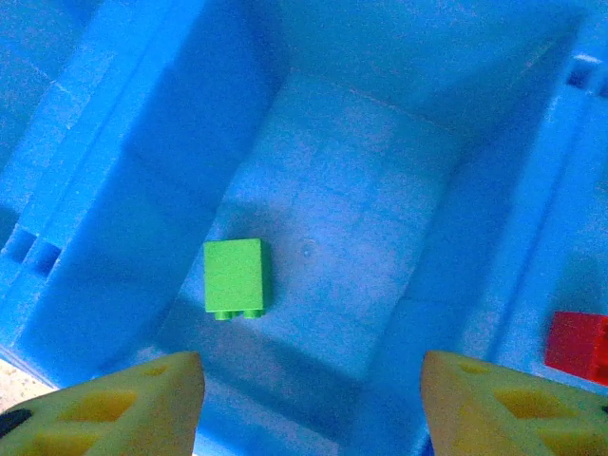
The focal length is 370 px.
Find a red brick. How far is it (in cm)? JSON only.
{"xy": [579, 344], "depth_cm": 18.6}
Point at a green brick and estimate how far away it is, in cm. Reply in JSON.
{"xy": [234, 275], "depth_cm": 20.0}
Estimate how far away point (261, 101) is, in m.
0.230
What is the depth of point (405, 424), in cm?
12.9
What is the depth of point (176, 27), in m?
0.140
